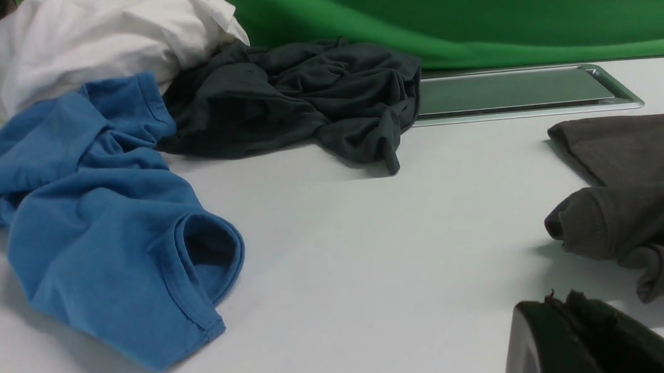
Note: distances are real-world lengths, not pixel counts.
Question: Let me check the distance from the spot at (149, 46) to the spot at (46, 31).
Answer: Best guess: 8.2 centimeters.

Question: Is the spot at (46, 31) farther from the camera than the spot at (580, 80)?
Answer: No.

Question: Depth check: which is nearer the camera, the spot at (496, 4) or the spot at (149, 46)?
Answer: Pretty sure it's the spot at (149, 46).

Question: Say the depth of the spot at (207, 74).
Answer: 50.6 centimeters from the camera.

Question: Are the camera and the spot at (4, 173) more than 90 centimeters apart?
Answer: No.

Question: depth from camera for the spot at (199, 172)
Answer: Somewhere near 49.4 centimeters.

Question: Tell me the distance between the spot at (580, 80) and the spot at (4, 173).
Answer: 53.1 centimeters or so.

